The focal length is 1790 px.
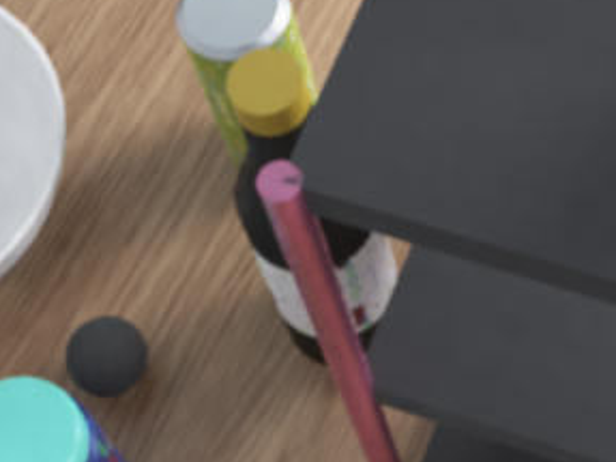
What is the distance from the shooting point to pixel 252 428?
0.885 m

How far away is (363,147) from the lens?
0.536 meters

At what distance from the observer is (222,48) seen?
0.823 meters

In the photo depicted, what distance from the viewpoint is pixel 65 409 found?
77.5 centimetres

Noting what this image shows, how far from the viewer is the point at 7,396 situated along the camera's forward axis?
0.782m

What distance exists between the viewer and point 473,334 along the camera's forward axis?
27.03 inches
